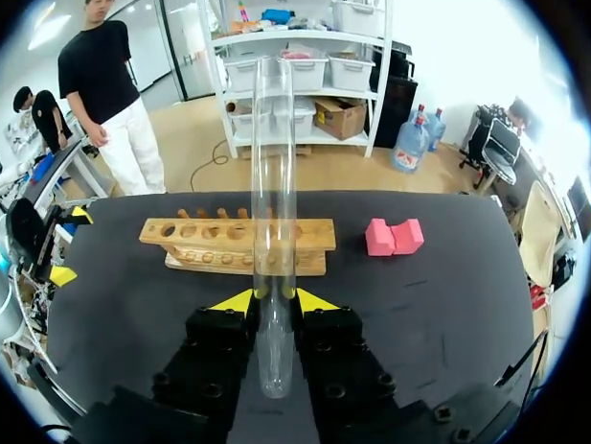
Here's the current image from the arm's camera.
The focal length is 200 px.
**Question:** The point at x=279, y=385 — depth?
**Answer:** Somewhere near 8.8 centimetres.

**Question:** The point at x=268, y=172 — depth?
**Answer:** Somewhere near 9.1 centimetres.

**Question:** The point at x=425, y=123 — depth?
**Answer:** Somewhere near 144.1 centimetres.

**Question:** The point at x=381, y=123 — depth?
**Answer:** Somewhere near 147.1 centimetres.

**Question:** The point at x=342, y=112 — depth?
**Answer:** Somewhere near 125.4 centimetres.

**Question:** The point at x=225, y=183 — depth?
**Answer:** Somewhere near 148.4 centimetres.

